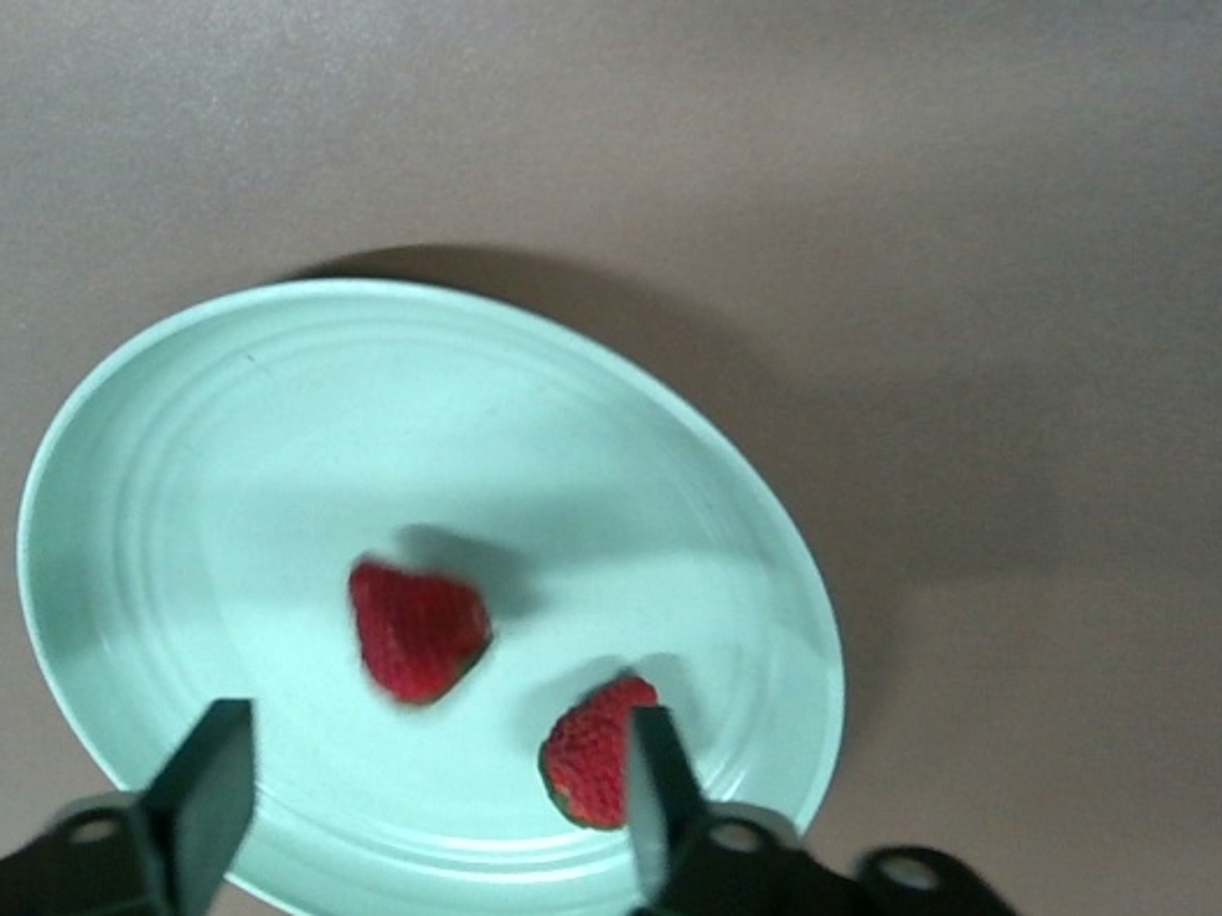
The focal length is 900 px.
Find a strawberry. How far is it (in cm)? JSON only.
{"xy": [420, 622], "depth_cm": 20.8}
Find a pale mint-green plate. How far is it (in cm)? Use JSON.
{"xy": [291, 427], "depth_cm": 21.5}
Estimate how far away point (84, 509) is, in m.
0.223
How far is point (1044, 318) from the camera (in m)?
0.175
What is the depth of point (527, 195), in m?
0.184
